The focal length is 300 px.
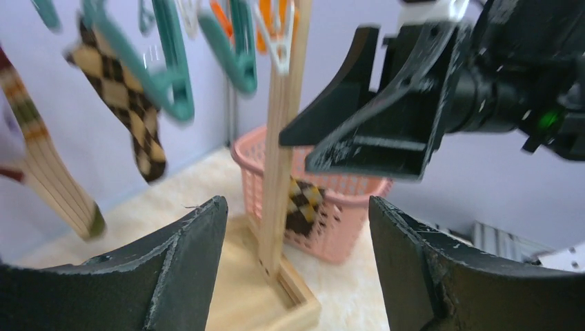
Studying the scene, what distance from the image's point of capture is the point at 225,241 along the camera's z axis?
57.2cm

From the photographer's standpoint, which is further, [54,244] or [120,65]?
[54,244]

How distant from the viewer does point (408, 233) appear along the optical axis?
0.098 m

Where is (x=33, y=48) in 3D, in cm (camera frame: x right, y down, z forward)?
(-41.9, -18.5, 46.7)

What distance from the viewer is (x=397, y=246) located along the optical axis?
10.8cm

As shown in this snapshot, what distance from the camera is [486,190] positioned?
0.671 m

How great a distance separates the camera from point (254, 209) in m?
0.588

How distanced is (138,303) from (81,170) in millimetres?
653

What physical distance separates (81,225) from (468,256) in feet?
1.728

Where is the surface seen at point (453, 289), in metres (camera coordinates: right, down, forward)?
(0.037, 0.029, 0.070)

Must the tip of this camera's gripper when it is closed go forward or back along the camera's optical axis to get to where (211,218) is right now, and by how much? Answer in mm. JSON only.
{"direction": "back", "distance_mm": 27}

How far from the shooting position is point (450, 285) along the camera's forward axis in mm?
71

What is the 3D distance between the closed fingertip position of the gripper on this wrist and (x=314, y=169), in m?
0.045

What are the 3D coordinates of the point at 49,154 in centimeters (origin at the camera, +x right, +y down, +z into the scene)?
(-33.2, -1.5, 39.4)

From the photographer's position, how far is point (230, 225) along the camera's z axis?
0.575m

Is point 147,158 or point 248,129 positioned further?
point 248,129

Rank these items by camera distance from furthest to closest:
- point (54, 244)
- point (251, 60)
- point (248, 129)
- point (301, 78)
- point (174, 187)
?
point (248, 129), point (174, 187), point (54, 244), point (301, 78), point (251, 60)

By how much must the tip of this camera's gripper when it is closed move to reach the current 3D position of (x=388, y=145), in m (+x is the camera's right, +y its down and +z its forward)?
(0.060, -0.032, 0.046)

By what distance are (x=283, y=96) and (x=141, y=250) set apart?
25.6 centimetres

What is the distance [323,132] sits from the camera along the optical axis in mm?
248

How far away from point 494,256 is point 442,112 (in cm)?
12.7

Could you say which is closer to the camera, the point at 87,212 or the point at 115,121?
the point at 87,212

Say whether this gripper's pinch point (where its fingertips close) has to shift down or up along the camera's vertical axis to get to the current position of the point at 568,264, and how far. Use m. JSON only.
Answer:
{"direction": "down", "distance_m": 0.103}

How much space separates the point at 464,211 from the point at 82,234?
779 millimetres

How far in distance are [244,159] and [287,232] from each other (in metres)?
0.161

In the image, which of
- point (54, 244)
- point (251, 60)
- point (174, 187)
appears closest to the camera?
point (251, 60)

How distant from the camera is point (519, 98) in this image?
0.789ft
